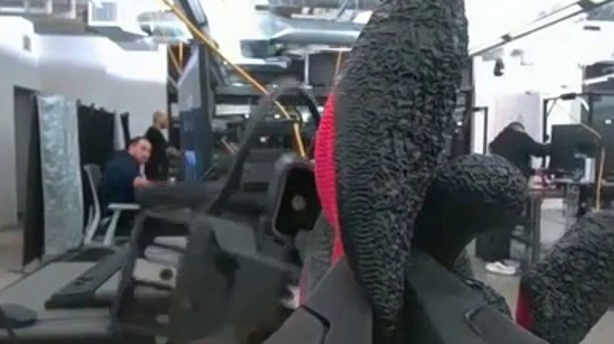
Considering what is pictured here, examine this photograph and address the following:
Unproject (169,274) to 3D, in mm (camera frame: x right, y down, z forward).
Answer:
(-67, 50, 249)

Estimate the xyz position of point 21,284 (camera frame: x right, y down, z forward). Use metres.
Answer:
(-0.745, 0.294, 1.340)

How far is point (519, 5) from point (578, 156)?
1.555m

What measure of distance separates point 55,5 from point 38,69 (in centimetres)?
74.5

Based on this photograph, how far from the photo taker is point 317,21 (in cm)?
569.5

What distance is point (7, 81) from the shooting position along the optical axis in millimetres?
5547

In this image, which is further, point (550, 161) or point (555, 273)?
point (550, 161)

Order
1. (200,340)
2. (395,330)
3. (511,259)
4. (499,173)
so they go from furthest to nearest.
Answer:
(511,259) → (200,340) → (499,173) → (395,330)

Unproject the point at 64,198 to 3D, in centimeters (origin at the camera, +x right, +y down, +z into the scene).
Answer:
(-228.8, 25.3, 486.3)

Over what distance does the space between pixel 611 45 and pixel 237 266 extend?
6.466m

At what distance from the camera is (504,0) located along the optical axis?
15.632ft

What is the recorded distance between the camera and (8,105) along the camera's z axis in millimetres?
5547

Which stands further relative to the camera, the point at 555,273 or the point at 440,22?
the point at 555,273

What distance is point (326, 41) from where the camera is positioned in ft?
19.083

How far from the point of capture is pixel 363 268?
0.085 m

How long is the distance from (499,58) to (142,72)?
397.2 centimetres

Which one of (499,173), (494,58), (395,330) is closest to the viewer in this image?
(395,330)

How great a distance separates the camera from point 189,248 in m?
0.238

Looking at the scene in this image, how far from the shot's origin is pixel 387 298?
3.25 inches

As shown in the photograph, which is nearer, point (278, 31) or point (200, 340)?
point (200, 340)

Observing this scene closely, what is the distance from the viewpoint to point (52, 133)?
4939mm

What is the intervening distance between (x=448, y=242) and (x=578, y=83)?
6289 millimetres

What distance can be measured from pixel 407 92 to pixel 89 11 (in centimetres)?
596.8
